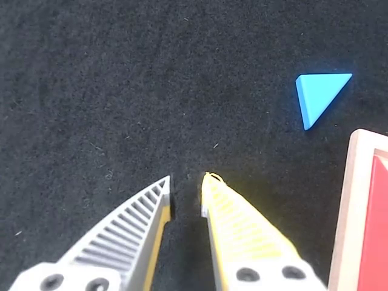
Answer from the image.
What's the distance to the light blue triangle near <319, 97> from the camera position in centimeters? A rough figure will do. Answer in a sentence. The distance from the camera to the light blue triangle near <319, 97> is 16 cm.
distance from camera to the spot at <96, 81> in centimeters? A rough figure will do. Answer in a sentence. The spot at <96, 81> is at a depth of 17 cm.
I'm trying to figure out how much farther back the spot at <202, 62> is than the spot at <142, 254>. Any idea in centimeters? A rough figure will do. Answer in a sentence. The depth gap between the spot at <142, 254> and the farther spot at <202, 62> is 9 cm.
